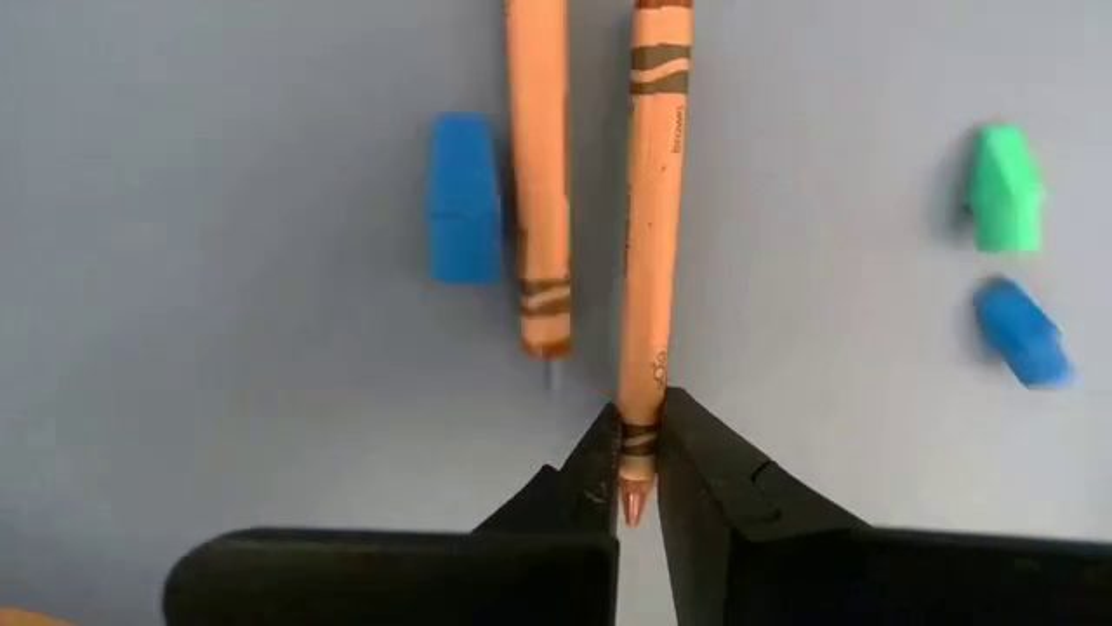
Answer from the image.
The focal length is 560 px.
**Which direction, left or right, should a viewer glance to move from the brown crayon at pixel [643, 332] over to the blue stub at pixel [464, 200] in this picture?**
Left

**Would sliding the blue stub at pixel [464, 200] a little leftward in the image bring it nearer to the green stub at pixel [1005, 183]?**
No

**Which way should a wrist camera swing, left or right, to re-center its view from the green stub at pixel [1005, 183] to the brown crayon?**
Left

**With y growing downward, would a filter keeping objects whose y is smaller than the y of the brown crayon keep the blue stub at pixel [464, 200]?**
Yes

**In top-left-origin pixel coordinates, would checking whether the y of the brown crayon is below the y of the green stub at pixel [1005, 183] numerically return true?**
No

